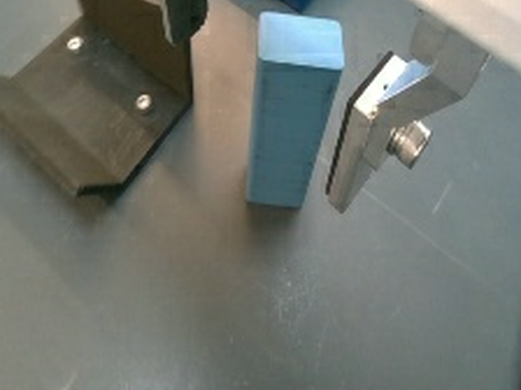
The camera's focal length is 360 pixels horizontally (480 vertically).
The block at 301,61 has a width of 4cm.
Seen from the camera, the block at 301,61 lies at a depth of 17cm.
